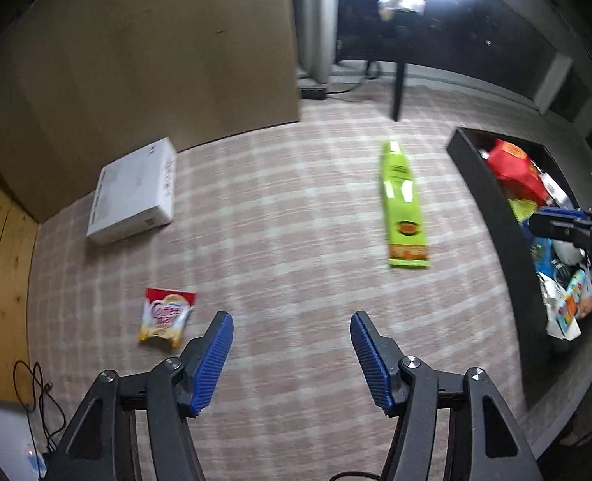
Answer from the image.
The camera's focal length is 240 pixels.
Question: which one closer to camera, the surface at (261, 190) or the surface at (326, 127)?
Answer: the surface at (261, 190)

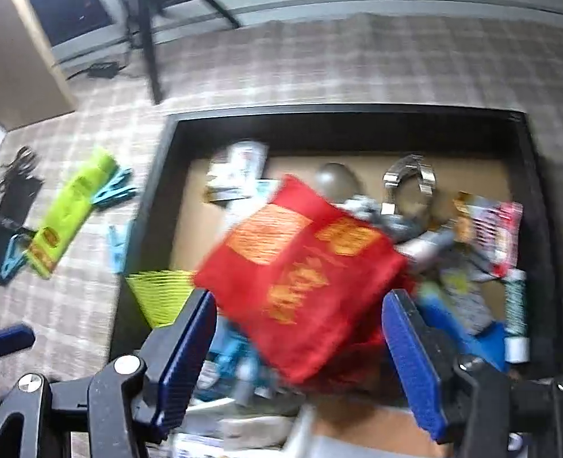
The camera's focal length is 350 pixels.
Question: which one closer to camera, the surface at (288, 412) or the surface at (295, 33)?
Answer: the surface at (288, 412)

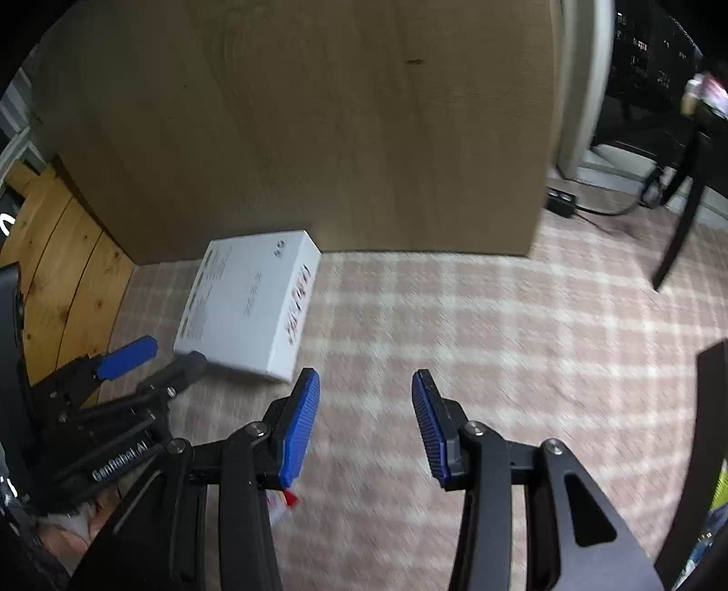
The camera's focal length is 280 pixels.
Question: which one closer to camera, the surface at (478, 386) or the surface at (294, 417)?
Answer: the surface at (294, 417)

